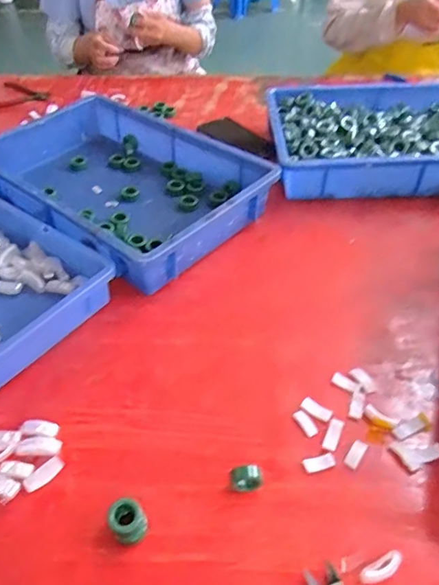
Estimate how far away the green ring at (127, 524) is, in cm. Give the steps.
Endpoints: (127, 497), (127, 545)
Actual span ≈ 4.2 cm
Span in pixels = 545 − 497 = 48 px
Focal length ≈ 500 px
Distance = focal length × actual span ÷ span in pixels = 500 × 4.2 ÷ 48 = 43.8 cm
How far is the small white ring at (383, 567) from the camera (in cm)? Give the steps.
Endpoints: (360, 582), (402, 556)
Actual span ≈ 4.1 cm
Span in pixels = √((402 − 360)² + (582 − 556)²) = 49 px
Distance = focal length × actual span ÷ span in pixels = 500 × 4.1 ÷ 49 = 41.8 cm
